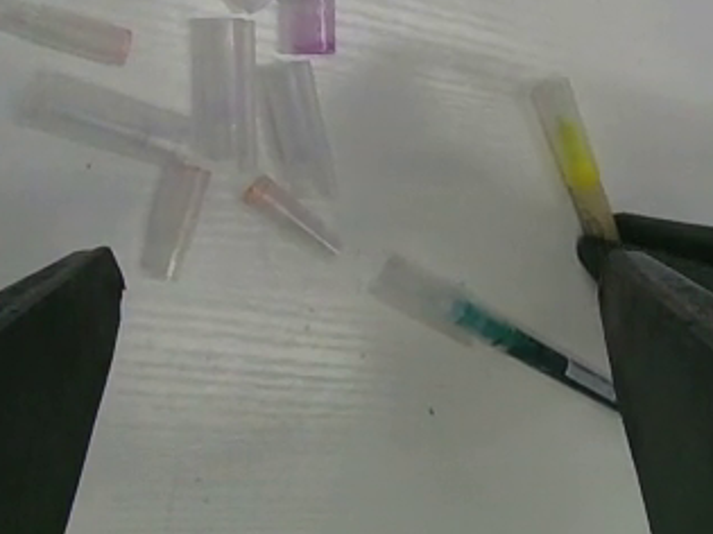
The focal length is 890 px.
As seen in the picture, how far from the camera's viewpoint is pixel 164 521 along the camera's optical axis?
0.27m

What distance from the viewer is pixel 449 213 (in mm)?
293

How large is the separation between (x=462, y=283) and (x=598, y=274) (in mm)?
57

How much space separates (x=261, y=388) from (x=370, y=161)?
0.251ft

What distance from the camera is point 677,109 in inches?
13.02

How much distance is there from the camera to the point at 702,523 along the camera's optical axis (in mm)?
107

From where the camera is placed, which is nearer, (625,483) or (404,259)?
(404,259)

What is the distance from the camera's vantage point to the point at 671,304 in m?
0.12

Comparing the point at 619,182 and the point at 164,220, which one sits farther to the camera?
the point at 619,182

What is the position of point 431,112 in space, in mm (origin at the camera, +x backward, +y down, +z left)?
(-281, -50, -24)

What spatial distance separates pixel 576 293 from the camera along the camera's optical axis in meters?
0.33

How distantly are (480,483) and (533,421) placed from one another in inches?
1.15

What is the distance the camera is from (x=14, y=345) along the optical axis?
0.12 meters

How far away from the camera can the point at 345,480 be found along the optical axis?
29.7 centimetres

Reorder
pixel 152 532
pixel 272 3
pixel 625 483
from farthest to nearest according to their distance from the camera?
pixel 625 483 → pixel 152 532 → pixel 272 3

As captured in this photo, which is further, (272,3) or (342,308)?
(342,308)

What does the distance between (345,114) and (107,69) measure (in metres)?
0.07

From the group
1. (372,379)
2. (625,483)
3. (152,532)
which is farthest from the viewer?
(625,483)

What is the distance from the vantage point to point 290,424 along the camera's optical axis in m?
0.28

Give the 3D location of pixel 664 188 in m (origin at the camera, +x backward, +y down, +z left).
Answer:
(-0.336, -0.030, -0.119)

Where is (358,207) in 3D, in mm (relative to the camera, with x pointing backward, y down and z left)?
(-276, -19, -1)

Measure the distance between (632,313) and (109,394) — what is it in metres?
0.17

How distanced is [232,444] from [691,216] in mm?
198
